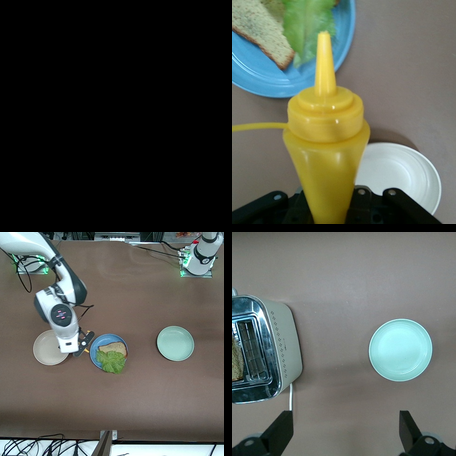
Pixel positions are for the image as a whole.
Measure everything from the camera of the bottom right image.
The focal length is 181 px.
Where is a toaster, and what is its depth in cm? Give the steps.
Location: (277, 353)
Edge pixels: (243, 295), (267, 399)
Span in pixels = sqrt((267 - 243)^2 + (399 - 295)^2) = 107 px
Physical span: about 24.6 cm
Distance = focal length * physical span / span in pixels = 181 * 24.6 / 107 = 41.6 cm
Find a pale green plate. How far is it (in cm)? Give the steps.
Location: (400, 349)
Edge pixels: (369, 350), (432, 350)
Span in pixels = 432 - 369 = 63 px
Physical span: about 20.0 cm
Distance = focal length * physical span / span in pixels = 181 * 20.0 / 63 = 57.5 cm
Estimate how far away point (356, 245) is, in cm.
54.9
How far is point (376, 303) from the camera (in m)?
0.571
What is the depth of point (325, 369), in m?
0.602
